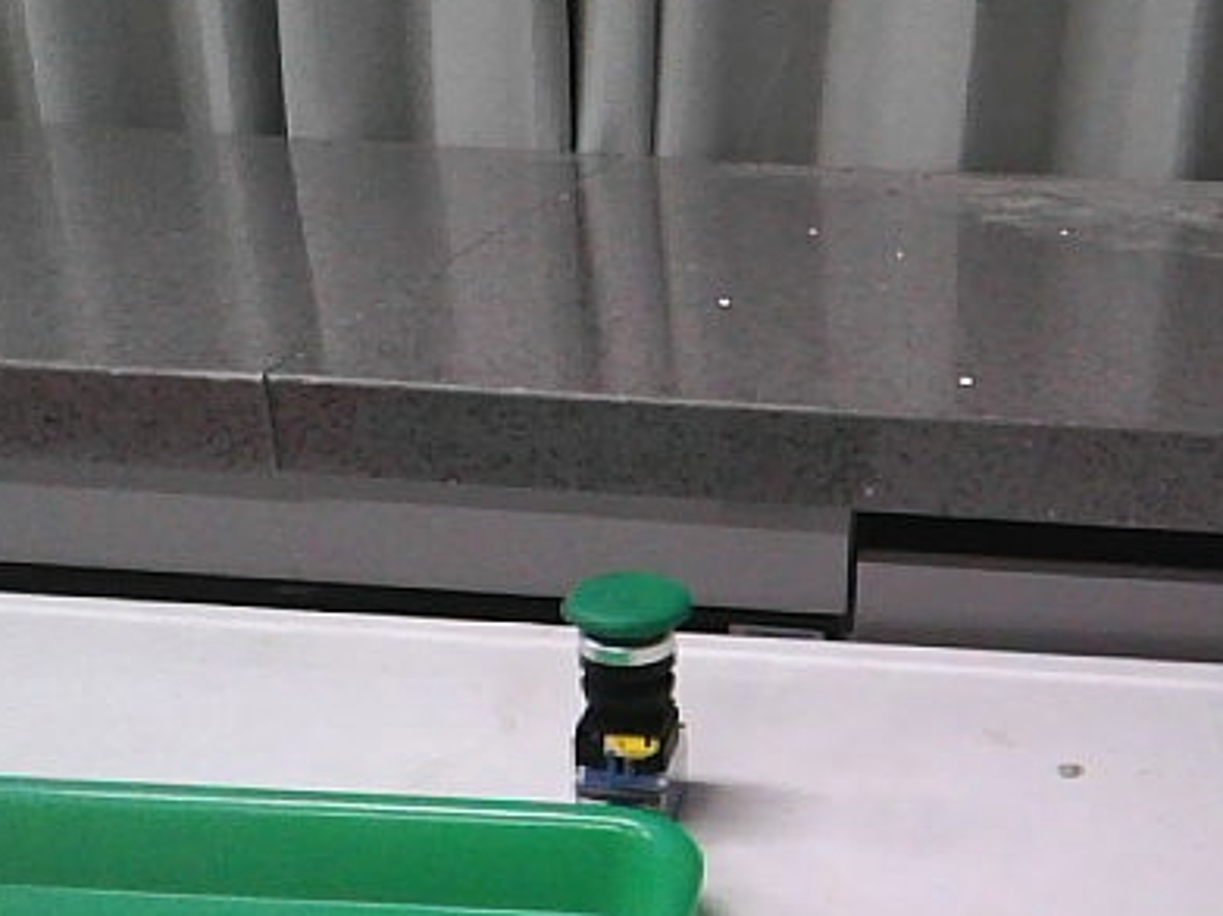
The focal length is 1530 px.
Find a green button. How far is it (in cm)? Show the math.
Location: (620, 608)
Endpoints: (564, 606), (689, 606)
Span in the image = 689 - 564 = 125 px
Actual span: about 3.7 cm
Depth = focal length * actual span / span in the image = 1530 * 3.7 / 125 = 45.3 cm
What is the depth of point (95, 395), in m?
0.598
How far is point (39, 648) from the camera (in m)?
0.597
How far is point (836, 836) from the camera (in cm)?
49.2
